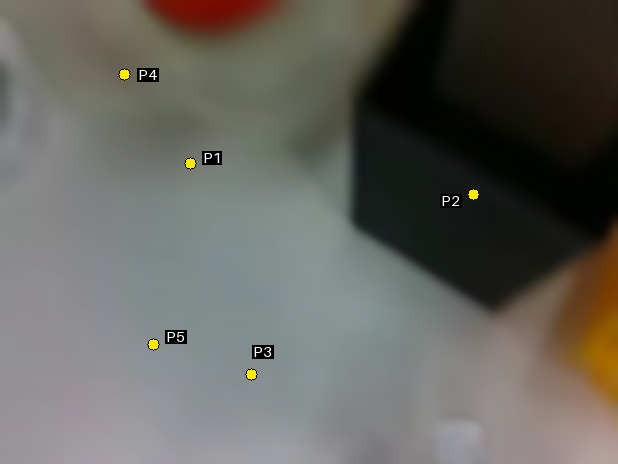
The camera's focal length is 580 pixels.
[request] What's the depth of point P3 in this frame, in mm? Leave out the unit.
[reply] 235
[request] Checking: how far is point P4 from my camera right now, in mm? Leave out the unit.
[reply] 266
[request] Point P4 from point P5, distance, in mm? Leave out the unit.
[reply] 122
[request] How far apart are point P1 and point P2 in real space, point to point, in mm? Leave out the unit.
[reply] 139
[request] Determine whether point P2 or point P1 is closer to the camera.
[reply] point P2
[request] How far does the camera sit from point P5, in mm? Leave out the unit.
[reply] 240
